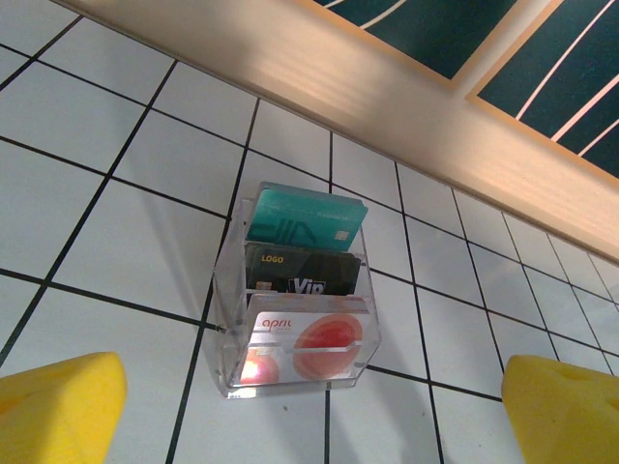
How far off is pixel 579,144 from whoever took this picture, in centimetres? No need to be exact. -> 54 centimetres
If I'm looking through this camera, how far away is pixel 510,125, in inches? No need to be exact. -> 20 inches
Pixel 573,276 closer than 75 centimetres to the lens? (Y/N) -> Y
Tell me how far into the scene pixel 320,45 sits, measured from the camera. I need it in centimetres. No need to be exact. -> 45 centimetres
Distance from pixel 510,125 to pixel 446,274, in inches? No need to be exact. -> 10 inches
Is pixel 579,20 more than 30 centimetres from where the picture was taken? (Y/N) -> Y
